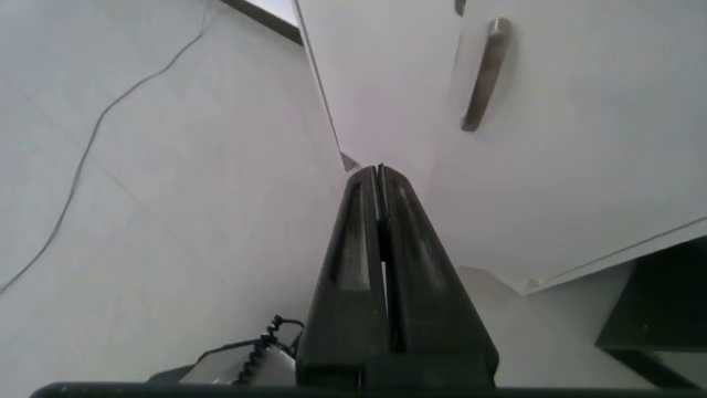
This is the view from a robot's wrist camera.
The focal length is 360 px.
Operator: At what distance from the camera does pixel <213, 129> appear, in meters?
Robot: 1.052 meters
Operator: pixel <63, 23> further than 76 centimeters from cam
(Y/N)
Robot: Y
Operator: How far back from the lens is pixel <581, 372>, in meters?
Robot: 0.712 meters
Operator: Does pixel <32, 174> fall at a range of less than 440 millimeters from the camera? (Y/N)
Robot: N
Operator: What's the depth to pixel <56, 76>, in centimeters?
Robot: 123.7 centimeters
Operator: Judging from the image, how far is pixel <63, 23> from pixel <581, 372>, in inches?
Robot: 75.9 inches
